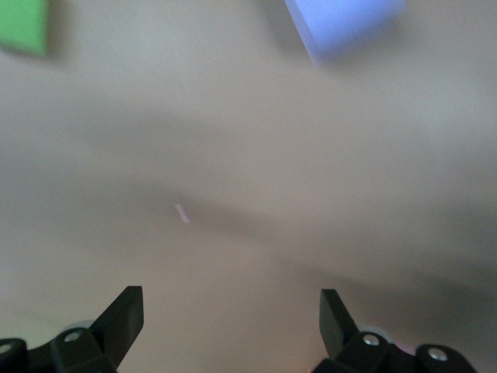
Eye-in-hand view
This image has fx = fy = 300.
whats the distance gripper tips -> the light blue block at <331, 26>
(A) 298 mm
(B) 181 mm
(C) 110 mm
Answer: (B)
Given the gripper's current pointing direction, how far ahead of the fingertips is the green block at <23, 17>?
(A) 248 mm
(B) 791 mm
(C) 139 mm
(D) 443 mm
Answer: (C)
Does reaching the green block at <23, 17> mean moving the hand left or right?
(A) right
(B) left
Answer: (B)
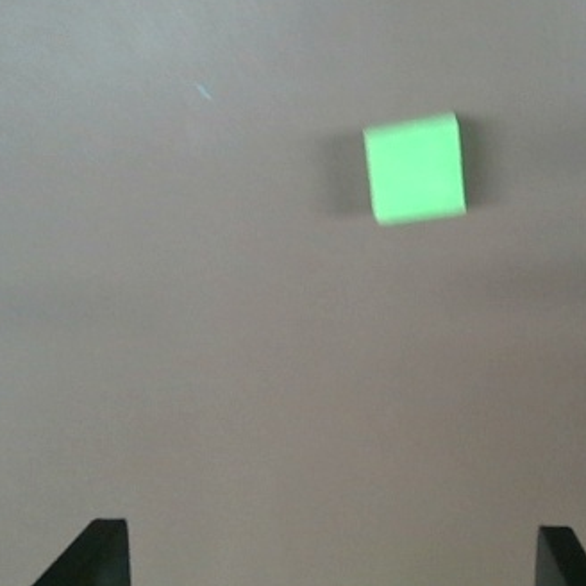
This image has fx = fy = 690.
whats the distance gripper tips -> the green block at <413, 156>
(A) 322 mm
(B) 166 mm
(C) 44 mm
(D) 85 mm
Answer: (A)
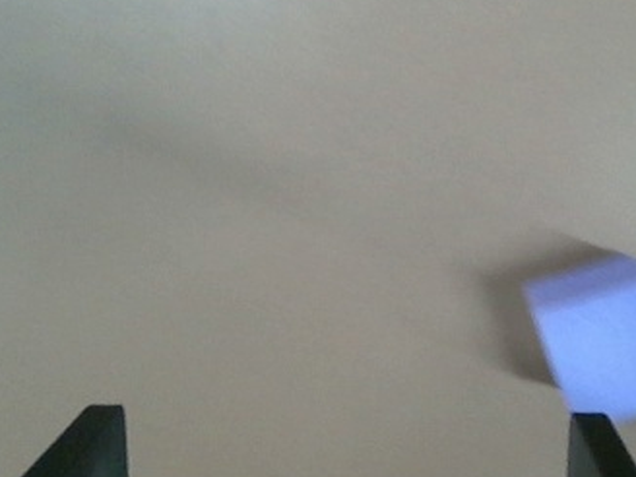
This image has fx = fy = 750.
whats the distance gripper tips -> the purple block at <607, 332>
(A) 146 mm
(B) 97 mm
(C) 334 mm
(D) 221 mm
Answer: (D)
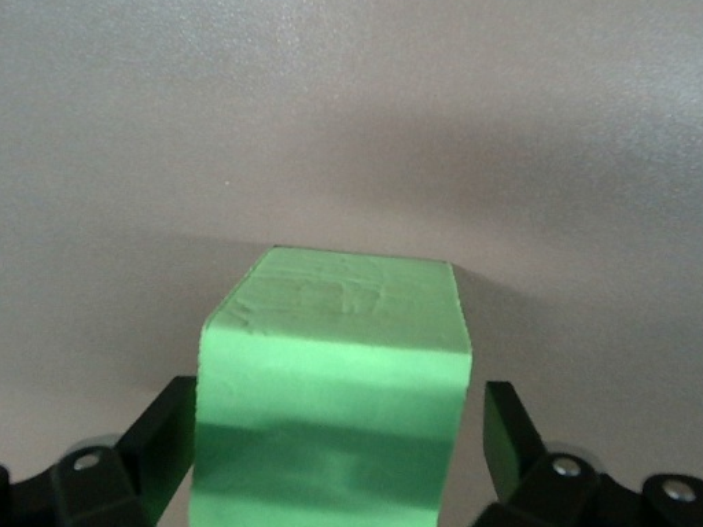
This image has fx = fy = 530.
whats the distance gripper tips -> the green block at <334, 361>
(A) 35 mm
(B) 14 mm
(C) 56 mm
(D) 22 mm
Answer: (C)
